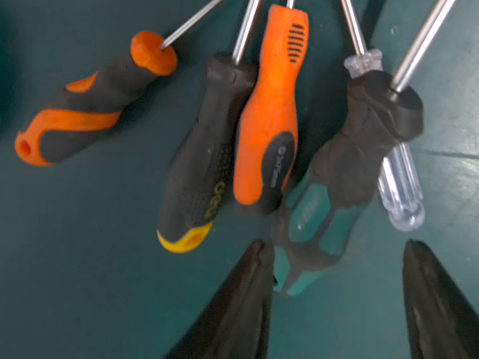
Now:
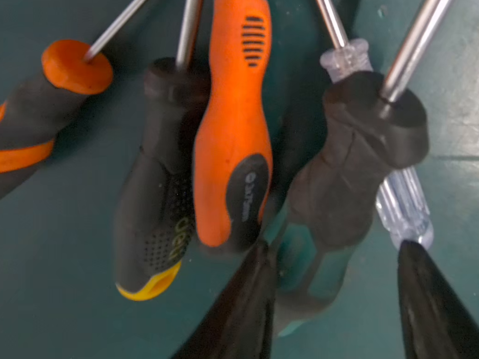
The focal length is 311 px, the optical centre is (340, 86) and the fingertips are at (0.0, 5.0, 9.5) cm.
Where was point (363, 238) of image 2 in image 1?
[368, 203]
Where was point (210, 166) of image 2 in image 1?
[252, 136]
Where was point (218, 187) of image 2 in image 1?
[256, 154]
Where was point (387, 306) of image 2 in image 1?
[389, 294]
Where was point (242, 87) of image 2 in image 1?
[283, 77]
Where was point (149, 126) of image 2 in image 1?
[206, 102]
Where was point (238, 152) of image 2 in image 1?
[275, 128]
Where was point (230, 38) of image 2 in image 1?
[278, 39]
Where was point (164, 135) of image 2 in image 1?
[218, 110]
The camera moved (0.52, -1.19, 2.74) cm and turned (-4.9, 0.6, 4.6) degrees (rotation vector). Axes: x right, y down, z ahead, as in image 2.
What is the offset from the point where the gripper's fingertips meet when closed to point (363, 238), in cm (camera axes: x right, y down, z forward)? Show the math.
Match in image 1: (368, 203)
Lens distortion: small
Without the rotation = (368, 203) rotated by (4.9, -0.6, -4.6) degrees = (372, 171)
Shift in y = 171 - 238 = -67 px
Pixels from centre = 171 - 86 = 85 px
Depth = (focal length * move down - pixels from centre * move ahead) / shift = (311 * (-1.19) - 85 * 2.74) / (-67) = (-370.09 - 232.9) / (-67) = -602.99 / (-67) = 9.0 cm
Right of the camera: about 0.7 cm
Down from the camera: about 4.1 cm
Offset = (right, down, depth) - fingertips = (0.7, 4.1, 9.0) - (0.0, 5.0, 9.5) = (0.7, -0.9, -0.5) cm
Between the fingers? maybe
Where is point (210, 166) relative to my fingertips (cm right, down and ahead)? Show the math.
Match in image 1: (252, 136)
Lens distortion: small
Without the rotation = (252, 136) rotated by (4.9, -0.6, -4.6) degrees = (253, 116)
Shift in y = 116 - 166 = -50 px
Pixels from centre = 116 - 86 = 30 px
Depth = (focal length * move down - pixels from centre * move ahead) / shift = (311 * (-1.19) - 30 * 2.74) / (-50) = (-370.09 - 82.2) / (-50) = -452.29 / (-50) = 9.0 cm
Right of the camera = (x - centre x) * depth / focal length = (210 - 340) * 9.0 / 311 = -3.8 cm
Down from the camera = (y - centre y) * depth / focal length = (166 - 86) * 9.0 / 311 = 2.3 cm
Offset = (right, down, depth) - fingertips = (-3.8, 2.3, 9.0) - (0.0, 5.0, 9.5) = (-3.8, -2.7, -0.5) cm
Between the fingers? no
